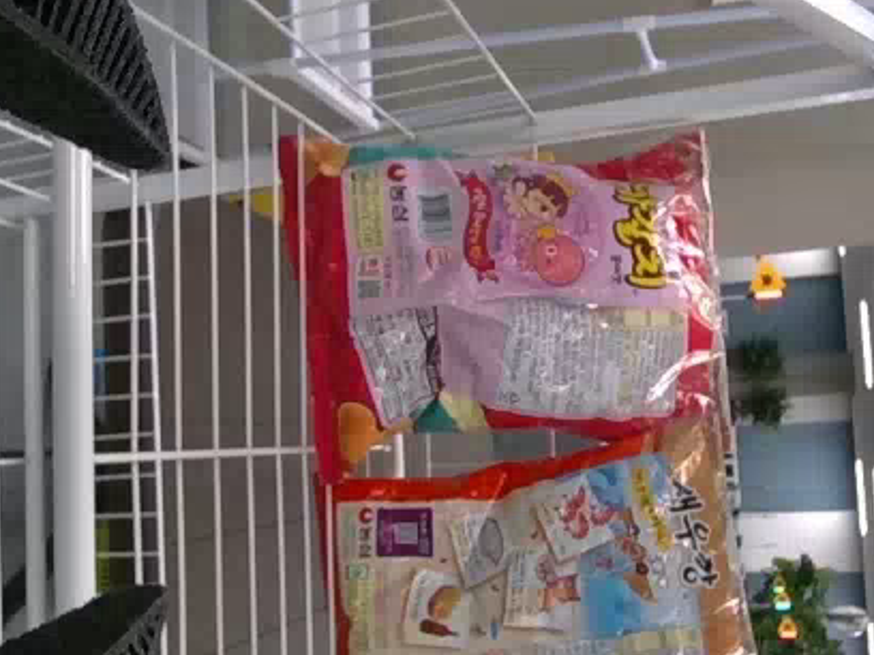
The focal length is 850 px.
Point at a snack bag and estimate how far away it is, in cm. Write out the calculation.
Location: (534, 606)
Edge pixels: (338, 652), (742, 584)
Span in the image = √((742 - 338)² + (652 - 584)²) = 410 px
Actual span ≈ 20.1 cm
Distance from the camera = focal length × actual span / span in the image = 850 × 20.1 / 410 = 41.7 cm
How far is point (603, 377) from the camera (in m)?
0.42
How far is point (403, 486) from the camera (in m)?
0.43
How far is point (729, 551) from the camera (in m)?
0.41
